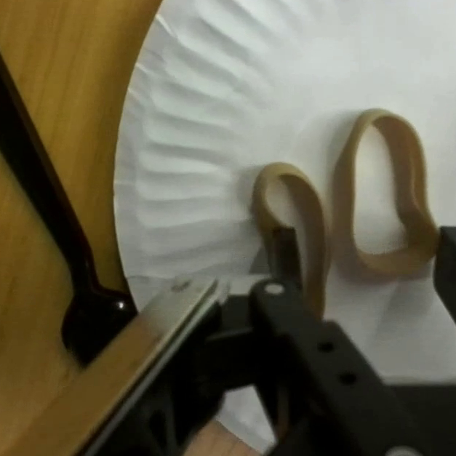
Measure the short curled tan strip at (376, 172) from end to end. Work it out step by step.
Real span ≈ 5.6 cm
Endpoints: (365, 112), (395, 275)
Apparent span = √((395 - 365)² + (275 - 112)²) = 166 px
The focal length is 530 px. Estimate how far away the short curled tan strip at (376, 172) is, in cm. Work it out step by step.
Distance = focal length · real span / apparent span = 530 · 5.6 / 166 = 17.9 cm
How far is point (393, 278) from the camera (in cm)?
18.2
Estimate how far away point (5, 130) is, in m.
0.16
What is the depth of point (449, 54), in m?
0.16
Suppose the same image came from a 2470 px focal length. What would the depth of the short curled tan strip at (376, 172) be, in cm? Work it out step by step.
Distance = focal length · real span / apparent span = 2470 · 5.6 / 166 = 83.3 cm
